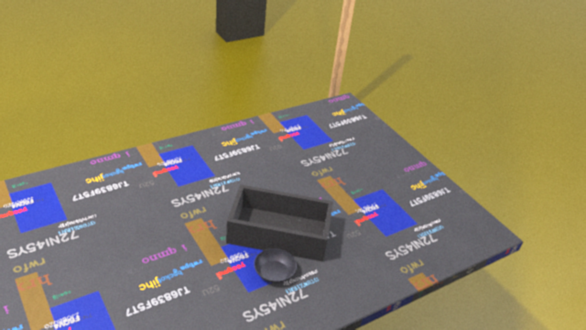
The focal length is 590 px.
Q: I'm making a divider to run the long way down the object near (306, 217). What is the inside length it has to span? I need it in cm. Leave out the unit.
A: 18
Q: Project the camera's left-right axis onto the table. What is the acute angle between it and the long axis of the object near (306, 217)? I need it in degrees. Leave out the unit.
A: 9
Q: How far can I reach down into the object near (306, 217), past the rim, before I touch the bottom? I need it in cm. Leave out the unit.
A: 5
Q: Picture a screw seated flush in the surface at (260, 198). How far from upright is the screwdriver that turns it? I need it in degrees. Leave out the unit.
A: 90
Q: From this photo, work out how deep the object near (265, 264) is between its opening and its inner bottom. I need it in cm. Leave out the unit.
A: 2
